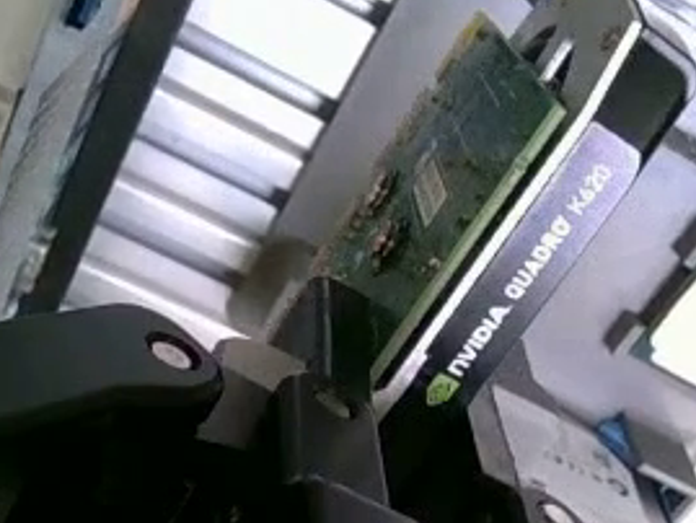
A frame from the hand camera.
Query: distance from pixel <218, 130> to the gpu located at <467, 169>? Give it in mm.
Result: 270
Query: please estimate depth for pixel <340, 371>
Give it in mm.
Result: 123
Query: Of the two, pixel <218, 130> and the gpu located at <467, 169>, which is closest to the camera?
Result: gpu located at <467, 169>
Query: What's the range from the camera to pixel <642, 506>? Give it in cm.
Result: 39.5
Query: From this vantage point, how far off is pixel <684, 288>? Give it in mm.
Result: 400
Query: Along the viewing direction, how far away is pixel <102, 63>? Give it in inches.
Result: 13.3
